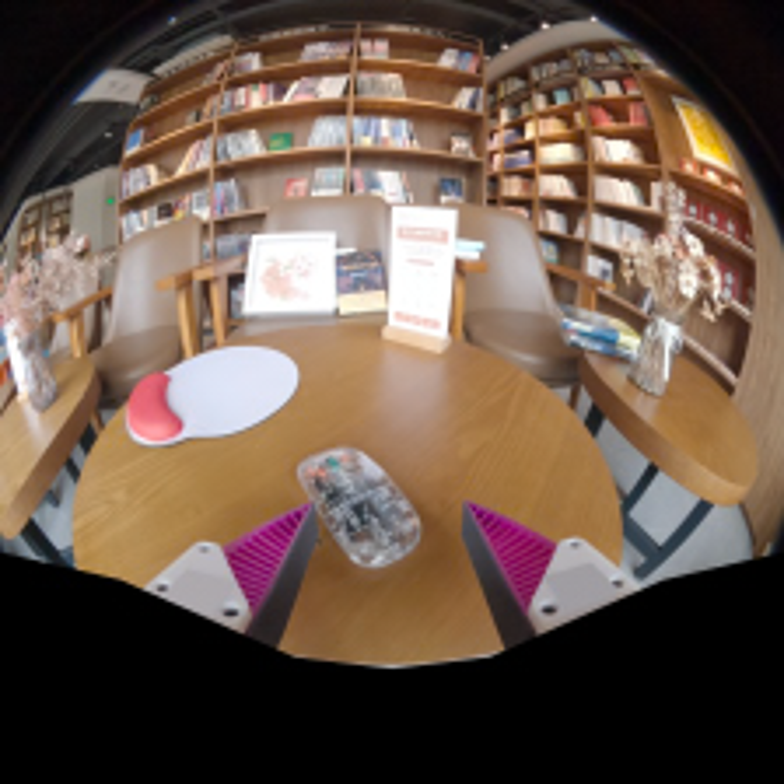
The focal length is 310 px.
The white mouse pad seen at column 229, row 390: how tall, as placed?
In this pose, the height of the white mouse pad seen at column 229, row 390 is 20 millimeters.
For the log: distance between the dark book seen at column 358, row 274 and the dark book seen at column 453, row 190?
The Euclidean distance from the dark book seen at column 358, row 274 to the dark book seen at column 453, row 190 measures 1403 millimeters.
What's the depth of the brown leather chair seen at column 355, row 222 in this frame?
From the viewpoint of this photo, the brown leather chair seen at column 355, row 222 is 969 millimeters away.
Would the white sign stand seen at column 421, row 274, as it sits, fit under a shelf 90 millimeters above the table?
no
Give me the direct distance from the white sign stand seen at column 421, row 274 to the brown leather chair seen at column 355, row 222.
The estimated distance from the brown leather chair seen at column 355, row 222 to the white sign stand seen at column 421, row 274 is 700 millimeters.
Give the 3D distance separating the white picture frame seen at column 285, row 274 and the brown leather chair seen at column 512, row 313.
distance from the white picture frame seen at column 285, row 274 to the brown leather chair seen at column 512, row 313 is roughly 816 millimeters
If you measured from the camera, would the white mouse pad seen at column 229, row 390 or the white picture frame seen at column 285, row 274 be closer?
Looking at the white mouse pad seen at column 229, row 390 and the white picture frame seen at column 285, row 274, the camera sits closer to the white mouse pad.
